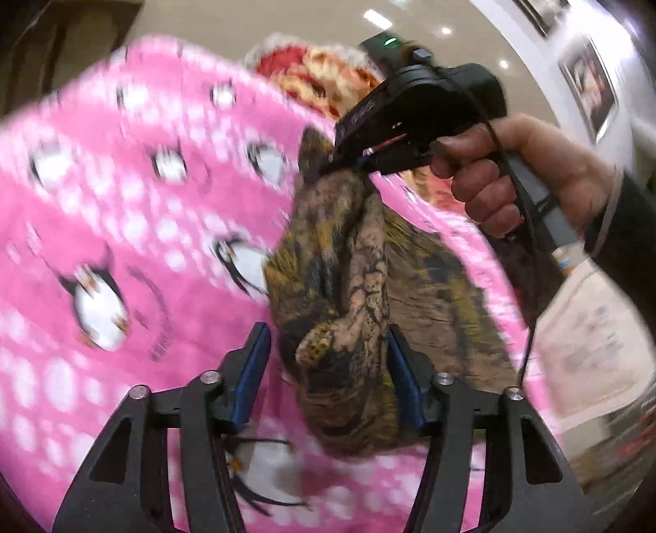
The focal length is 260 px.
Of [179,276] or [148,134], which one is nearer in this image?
[179,276]

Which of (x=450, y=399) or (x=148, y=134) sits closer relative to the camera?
(x=450, y=399)

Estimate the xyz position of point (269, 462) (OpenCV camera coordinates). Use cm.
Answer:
(-2.8, 9.5, 9.4)

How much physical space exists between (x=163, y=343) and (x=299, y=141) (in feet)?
0.91

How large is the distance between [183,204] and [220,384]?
149mm

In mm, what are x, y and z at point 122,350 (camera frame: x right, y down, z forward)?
(-99, 40, 88)

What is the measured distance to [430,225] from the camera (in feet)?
1.32

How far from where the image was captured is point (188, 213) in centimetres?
16.6

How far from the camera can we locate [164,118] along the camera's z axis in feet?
0.64

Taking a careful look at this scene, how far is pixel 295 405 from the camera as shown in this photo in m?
0.12

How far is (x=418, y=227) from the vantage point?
0.35 m

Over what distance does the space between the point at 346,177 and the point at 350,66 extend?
0.73 metres

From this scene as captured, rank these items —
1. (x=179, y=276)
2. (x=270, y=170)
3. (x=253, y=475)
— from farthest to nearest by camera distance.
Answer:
(x=270, y=170)
(x=179, y=276)
(x=253, y=475)

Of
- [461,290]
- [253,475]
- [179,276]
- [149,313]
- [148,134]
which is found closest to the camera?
[253,475]

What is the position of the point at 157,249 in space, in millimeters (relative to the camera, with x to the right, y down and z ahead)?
(-106, -11, 134)

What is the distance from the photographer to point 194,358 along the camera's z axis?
11.0 cm

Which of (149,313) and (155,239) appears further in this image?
(155,239)

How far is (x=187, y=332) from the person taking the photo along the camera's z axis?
0.384 feet

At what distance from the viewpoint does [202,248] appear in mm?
157

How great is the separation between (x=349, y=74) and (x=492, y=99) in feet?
2.27

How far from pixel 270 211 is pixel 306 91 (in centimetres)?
40.8

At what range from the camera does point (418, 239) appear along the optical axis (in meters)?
0.32

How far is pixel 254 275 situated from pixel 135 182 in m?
0.12
